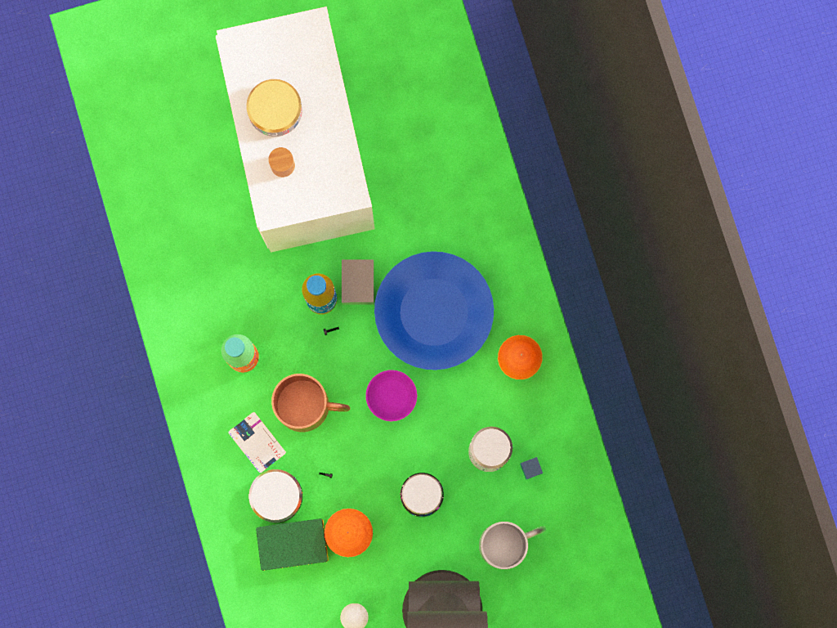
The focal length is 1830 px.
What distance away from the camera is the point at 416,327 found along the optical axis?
2998 mm

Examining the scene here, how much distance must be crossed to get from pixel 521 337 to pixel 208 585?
104.0 cm

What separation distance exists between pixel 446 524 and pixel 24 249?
124.2 centimetres

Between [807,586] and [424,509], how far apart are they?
23.90 inches

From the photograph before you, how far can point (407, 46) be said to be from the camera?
10.052 ft

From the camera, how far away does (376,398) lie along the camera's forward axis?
2.982 m

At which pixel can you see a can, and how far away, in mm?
[490,449], 2855 mm

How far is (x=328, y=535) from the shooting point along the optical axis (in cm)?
290.3

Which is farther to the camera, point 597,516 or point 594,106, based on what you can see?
point 594,106

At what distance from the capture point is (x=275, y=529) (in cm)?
292.4

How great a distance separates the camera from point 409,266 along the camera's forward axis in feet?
9.834

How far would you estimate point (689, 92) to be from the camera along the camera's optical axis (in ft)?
8.184

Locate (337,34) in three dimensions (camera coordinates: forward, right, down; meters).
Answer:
(3.067, -0.136, -0.468)

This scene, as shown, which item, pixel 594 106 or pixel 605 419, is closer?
pixel 594 106

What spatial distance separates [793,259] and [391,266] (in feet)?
3.546

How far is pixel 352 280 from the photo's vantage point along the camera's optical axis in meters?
2.983

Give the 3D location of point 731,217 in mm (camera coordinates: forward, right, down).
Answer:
(2472, 424, -130)

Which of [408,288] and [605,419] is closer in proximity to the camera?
[408,288]
